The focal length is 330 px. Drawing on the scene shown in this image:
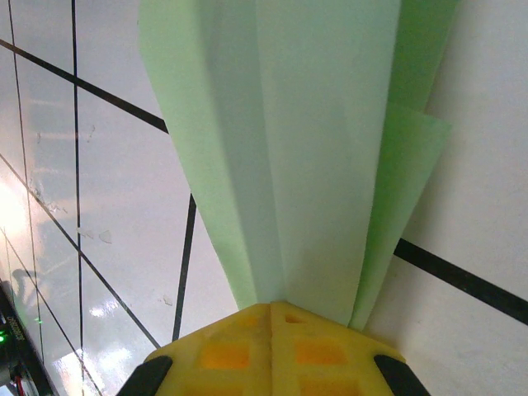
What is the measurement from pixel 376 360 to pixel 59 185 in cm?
20.7

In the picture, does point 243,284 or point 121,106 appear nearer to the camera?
point 243,284

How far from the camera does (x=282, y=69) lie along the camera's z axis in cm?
7.1

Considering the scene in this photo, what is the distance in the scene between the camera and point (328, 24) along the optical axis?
63 millimetres

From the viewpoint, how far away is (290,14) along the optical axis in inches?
2.67

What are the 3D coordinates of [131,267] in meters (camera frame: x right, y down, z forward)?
(-0.063, 0.031, 0.154)

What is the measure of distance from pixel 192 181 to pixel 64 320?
222 mm

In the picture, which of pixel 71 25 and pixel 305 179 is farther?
pixel 71 25

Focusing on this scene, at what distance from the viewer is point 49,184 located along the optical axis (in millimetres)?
213

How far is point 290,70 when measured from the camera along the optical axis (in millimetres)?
70

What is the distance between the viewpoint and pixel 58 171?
19.8 cm

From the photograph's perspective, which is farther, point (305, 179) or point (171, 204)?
point (171, 204)

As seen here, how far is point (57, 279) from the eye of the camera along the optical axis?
0.794ft

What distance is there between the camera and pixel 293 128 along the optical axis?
7.3 centimetres

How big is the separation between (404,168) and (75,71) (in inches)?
6.35

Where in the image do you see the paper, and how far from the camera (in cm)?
[314, 148], 7.0 cm

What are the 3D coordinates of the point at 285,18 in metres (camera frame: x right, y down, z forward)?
(0.005, -0.039, 0.068)

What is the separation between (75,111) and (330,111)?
0.150 meters
